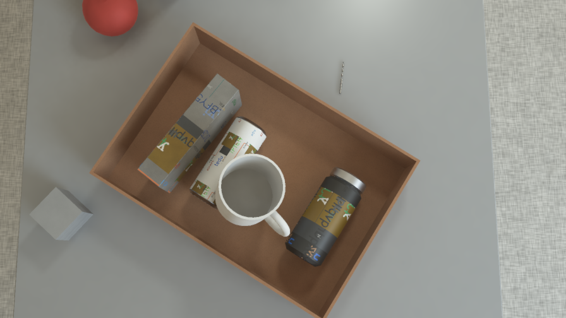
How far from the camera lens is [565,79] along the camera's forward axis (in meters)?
1.751

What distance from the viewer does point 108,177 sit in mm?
894

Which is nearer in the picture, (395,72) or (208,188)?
(208,188)

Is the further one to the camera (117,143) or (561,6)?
(561,6)

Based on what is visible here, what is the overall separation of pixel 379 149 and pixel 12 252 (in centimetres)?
120.3

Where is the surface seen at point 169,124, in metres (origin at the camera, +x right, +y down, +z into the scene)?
(-0.173, -0.053, 0.908)

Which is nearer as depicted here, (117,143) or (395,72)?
(117,143)

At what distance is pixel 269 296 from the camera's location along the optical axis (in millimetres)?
873

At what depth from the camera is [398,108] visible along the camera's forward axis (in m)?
0.920

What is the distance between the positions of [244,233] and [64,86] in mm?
361

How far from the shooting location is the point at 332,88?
0.924m

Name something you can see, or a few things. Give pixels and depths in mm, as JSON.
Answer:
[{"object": "cube", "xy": [61, 214], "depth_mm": 835}, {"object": "jar", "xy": [325, 216], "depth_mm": 829}, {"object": "mug", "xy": [252, 192], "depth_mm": 842}, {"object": "can", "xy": [226, 150], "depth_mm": 850}]

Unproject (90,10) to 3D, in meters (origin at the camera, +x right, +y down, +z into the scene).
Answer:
(-0.280, -0.217, 0.867)

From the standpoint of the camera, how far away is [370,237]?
81.8cm

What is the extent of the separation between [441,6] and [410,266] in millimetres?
413

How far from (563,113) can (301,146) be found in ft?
3.772

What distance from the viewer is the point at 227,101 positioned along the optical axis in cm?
82.6

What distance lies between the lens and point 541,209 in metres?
1.689
